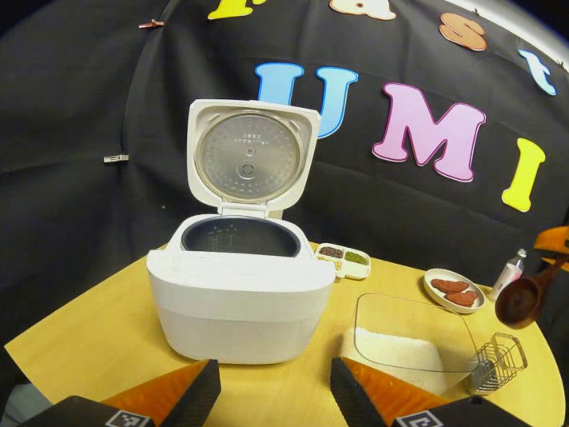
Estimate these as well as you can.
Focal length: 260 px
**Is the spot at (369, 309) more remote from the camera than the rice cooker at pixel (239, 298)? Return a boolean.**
true

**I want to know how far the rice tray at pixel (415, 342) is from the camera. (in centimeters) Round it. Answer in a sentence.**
From the lens, the rice tray at pixel (415, 342) is about 37 cm away.

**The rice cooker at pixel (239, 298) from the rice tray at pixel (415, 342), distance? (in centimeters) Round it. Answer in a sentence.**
Taking depth into account, the rice cooker at pixel (239, 298) and the rice tray at pixel (415, 342) are 36 cm apart.

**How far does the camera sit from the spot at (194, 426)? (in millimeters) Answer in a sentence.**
The camera sees the spot at (194, 426) at a depth of 73 mm.

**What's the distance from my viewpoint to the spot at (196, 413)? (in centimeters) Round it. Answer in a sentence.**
Looking through the camera, the spot at (196, 413) is about 8 cm away.

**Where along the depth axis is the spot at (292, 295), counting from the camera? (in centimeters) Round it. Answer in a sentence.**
Looking through the camera, the spot at (292, 295) is about 25 cm away.

